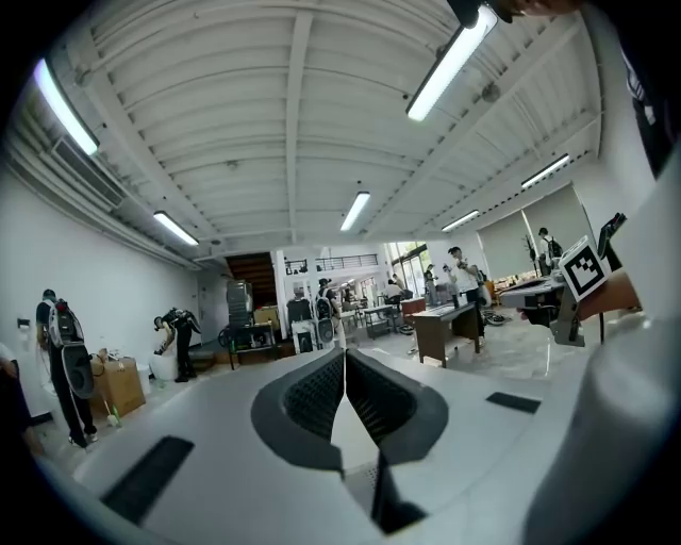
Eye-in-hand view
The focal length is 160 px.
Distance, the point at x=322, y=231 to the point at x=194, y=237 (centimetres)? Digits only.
271.7
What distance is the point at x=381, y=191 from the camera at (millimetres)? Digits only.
2587
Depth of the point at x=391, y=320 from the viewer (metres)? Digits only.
4.090
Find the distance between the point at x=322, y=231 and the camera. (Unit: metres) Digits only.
3.877
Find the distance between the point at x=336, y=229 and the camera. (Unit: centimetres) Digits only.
391.2
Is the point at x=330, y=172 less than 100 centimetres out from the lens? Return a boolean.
false
